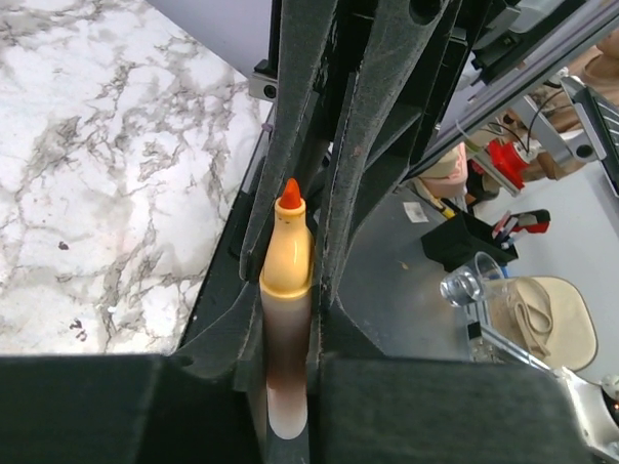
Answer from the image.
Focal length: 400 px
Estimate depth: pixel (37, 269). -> 36 centimetres
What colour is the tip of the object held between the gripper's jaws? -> Orange-red
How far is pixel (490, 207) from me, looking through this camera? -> 201 centimetres
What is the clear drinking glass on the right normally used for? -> Holding drinks
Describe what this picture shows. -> A black robotic gripper holds a marker-like object with a yellow collar and a pale barrel beside a white marbled surface, with a dark surface holding a black container of pens, a clear glass and a beige pouch-like item in the background.
